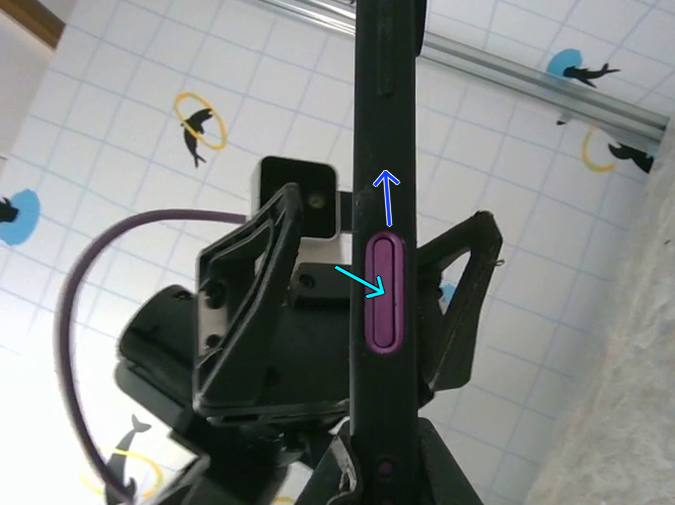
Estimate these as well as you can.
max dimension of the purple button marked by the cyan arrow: 2.2 cm
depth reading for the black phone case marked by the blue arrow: 8.4 cm
